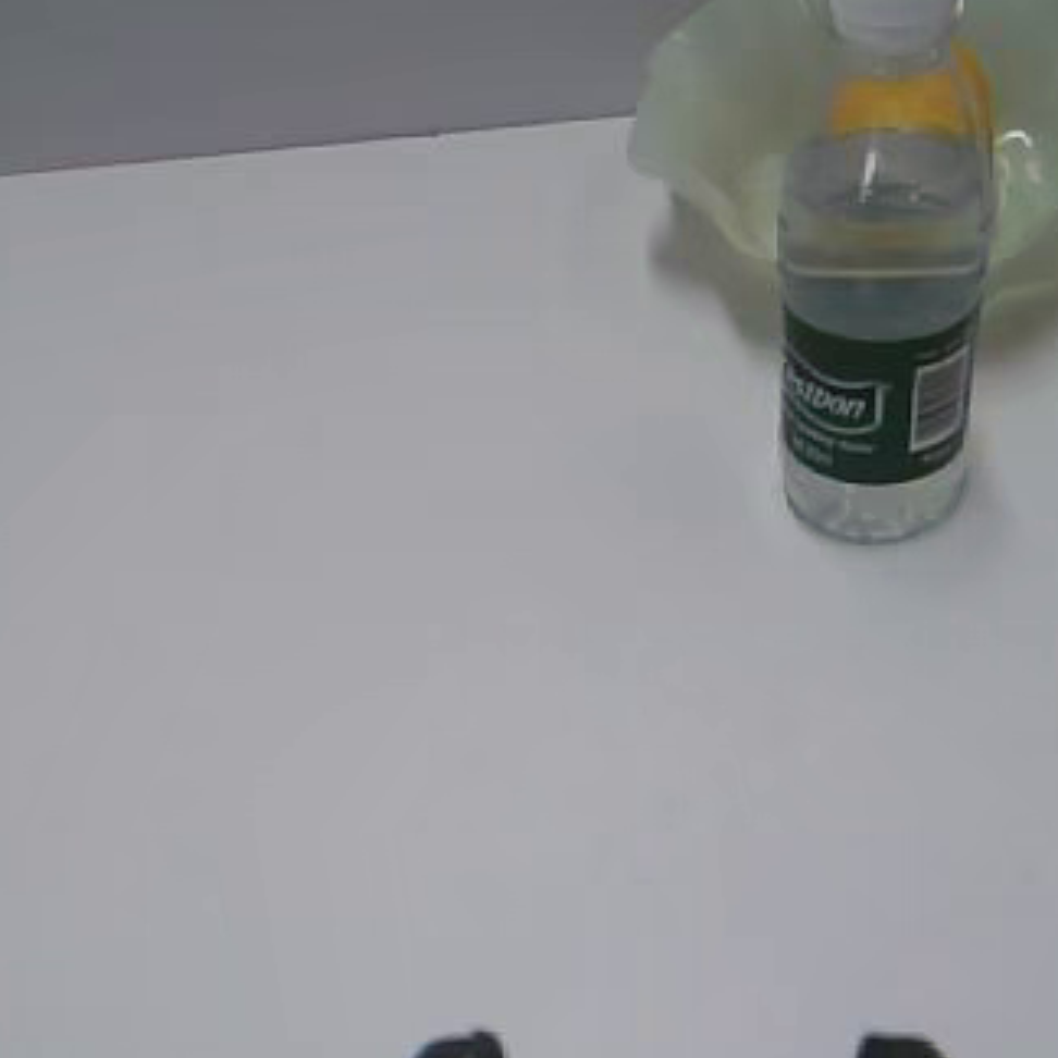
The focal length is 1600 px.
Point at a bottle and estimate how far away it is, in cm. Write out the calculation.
Location: (886, 194)
Edges: (782, 269), (984, 269)
Apparent size = 984 - 782 = 202 px
True size ~ 5.6 cm
Distance from the camera = focal length * true size / apparent size = 1600 * 5.6 / 202 = 44.4 cm
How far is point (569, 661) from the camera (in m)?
0.480
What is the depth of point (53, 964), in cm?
41.8
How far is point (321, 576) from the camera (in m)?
0.511
